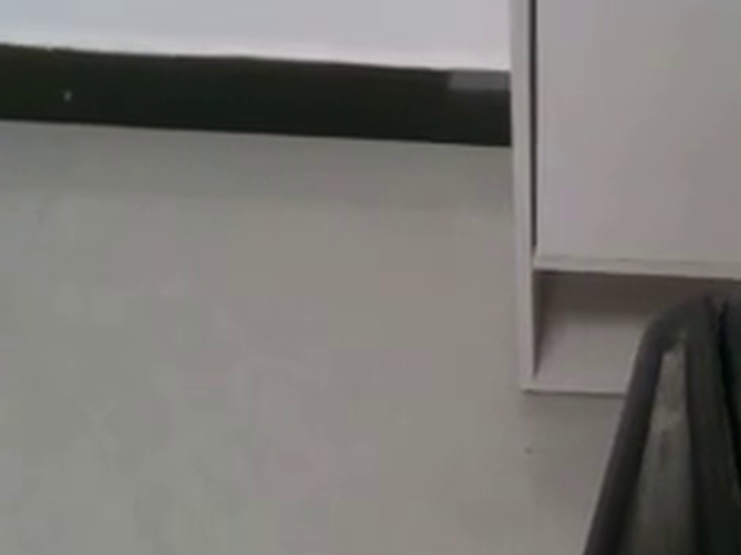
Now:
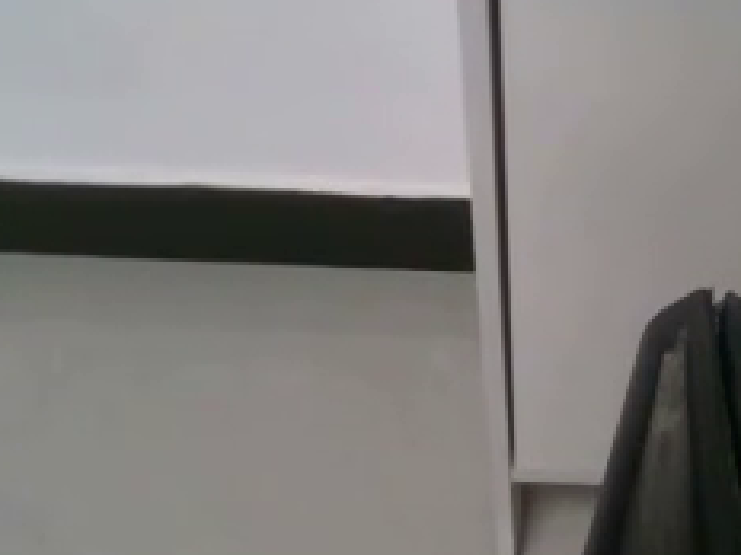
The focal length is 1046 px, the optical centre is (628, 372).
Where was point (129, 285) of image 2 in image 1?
[186, 151]
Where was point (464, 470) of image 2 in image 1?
[489, 303]
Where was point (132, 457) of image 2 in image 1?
[195, 289]
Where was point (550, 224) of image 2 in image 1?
out of view
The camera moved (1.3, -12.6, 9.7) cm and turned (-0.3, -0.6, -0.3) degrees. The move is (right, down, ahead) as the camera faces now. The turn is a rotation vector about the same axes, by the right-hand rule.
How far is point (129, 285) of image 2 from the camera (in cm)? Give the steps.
In image 1: (186, 151)
Lens distortion: small
With the camera's turn undone = (186, 151) rotated by (0.3, 0.6, 0.3) degrees = (200, 144)
Parallax in y = 144 - 285 = -141 px
Pixels from centre = 144 - 372 = -228 px
Depth = (focal length * move down - pixels from centre * move ahead) / parallax = (1046 * (-12.6) - (-228) * 9.7) / (-141) = (-13179.6 - (-2211.6)) / (-141) = -10968 / (-141) = 77.8 cm
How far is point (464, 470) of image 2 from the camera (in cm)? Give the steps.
In image 1: (489, 303)
Lens distortion: small
With the camera's turn undone = (489, 303) rotated by (0.3, 0.6, 0.3) degrees = (500, 297)
Parallax in y = 297 - 470 = -173 px
Pixels from centre = 297 - 372 = -75 px
Depth = (focal length * move down - pixels from centre * move ahead) / parallax = (1046 * (-12.6) - (-75) * 9.7) / (-173) = (-13179.6 - (-727.5)) / (-173) = -12452.1 / (-173) = 72.0 cm
